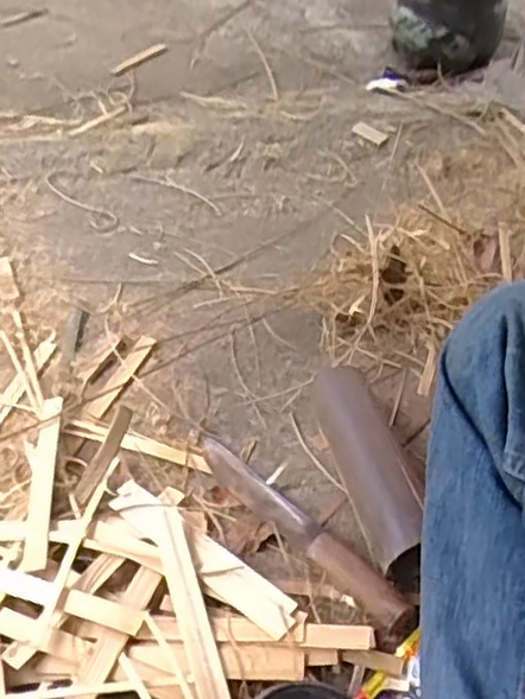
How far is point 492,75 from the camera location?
1384 mm

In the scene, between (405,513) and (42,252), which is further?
(42,252)

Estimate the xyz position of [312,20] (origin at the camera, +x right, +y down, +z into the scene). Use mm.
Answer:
(112, -679, 1635)

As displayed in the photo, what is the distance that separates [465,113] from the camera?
128.5 centimetres

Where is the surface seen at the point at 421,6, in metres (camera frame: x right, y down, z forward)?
(0.291, -0.617, 1.398)

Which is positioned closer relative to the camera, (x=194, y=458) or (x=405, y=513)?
(x=405, y=513)

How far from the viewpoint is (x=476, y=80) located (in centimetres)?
142.3

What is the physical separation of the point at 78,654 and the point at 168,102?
1.027m

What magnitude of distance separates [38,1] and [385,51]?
2.359 ft

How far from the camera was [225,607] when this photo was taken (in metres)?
0.684

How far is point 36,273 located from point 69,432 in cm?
27.8

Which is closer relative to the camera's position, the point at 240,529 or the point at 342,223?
the point at 240,529

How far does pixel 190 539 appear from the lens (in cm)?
72.9

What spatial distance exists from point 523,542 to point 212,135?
97.1 centimetres

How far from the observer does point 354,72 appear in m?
1.518

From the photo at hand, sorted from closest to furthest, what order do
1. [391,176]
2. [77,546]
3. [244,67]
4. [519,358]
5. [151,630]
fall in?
1. [519,358]
2. [151,630]
3. [77,546]
4. [391,176]
5. [244,67]

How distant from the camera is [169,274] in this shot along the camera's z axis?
1044 mm

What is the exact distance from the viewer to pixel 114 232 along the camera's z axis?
3.625 ft

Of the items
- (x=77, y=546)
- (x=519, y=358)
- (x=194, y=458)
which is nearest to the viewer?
(x=519, y=358)

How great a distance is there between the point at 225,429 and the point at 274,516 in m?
0.135

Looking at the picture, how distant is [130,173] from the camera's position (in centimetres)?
119.0

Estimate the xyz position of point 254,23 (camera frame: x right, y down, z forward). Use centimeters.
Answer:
(-0.8, -67.7, 165.9)

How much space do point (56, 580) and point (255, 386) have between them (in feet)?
1.054
